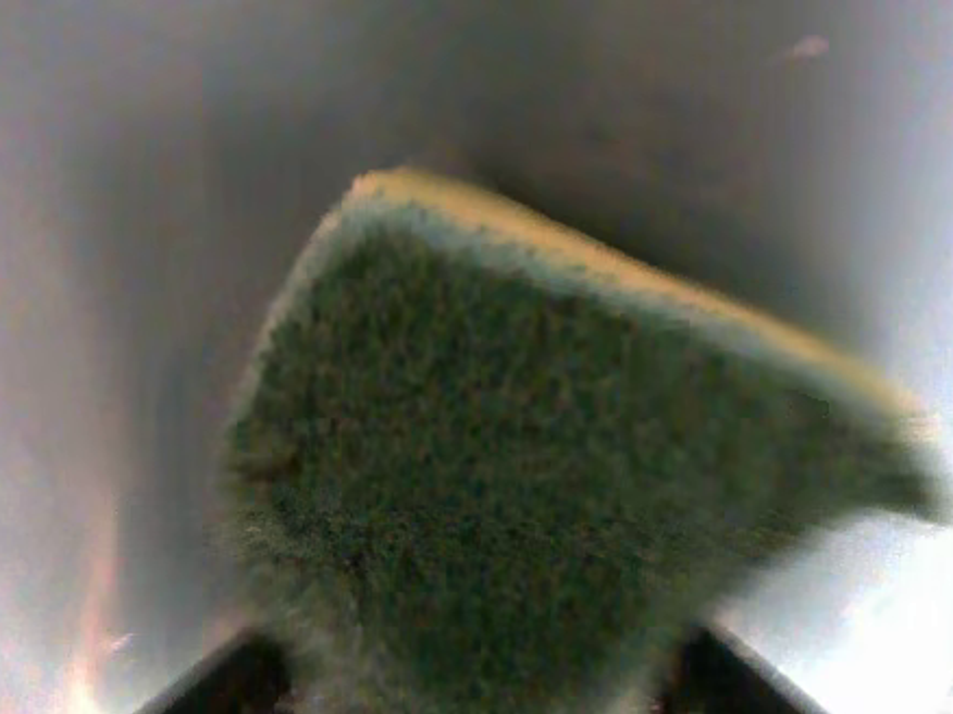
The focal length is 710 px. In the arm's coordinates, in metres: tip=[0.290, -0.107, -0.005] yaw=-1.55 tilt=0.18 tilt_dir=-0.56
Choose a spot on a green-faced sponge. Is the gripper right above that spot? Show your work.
Green-faced sponge: pixel (525, 479)
Spot straight below the gripper: (478, 642)
Gap right in the picture ≈ 0.004 m
Gap up in the picture ≈ 0.029 m
Picture right, in the arm's axes = (cos(yaw), sin(yaw)) = (cos(-1.55), sin(-1.55)) = (0.021, -1.000)
Picture up, in the arm's axes = (-sin(yaw), cos(yaw)) = (1.000, 0.021)
Move = gap right · picture right + gap up · picture up = 0.004 · (0.021, -1.000) + 0.029 · (1.000, 0.021) = (0.029, -0.003) m
Goal = tip + move = (0.290, -0.107) + (0.029, -0.003) = (0.319, -0.110) m
Distance to move = √(0.029² + (-0.003)²) = 0.029 m
Lined up (within 0.02 m)? 0.029 ≥ 0.02, so no
